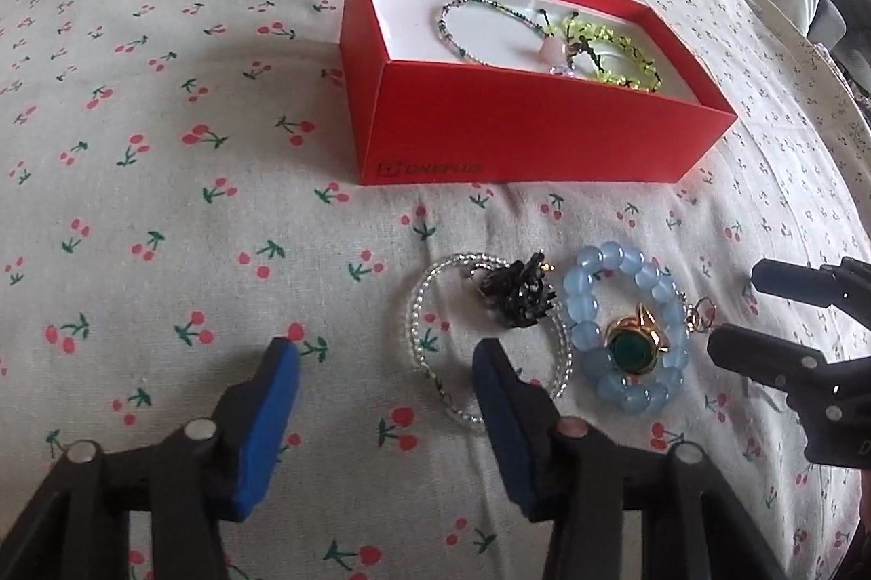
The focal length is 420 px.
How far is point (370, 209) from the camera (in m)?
0.15
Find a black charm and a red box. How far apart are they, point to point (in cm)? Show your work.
Black charm: pixel (519, 288), depth ≈ 13.1 cm
Red box: pixel (536, 136), depth ≈ 14.1 cm
Gap across the image ≈ 5.5 cm
Depth gap = 14.1 − 13.1 = 1.0 cm
Total distance = √(gap across the image² + depth gap²) = √(5.5² + 1.0²) = 5.6 cm
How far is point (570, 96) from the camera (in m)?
0.12
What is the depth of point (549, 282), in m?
0.15
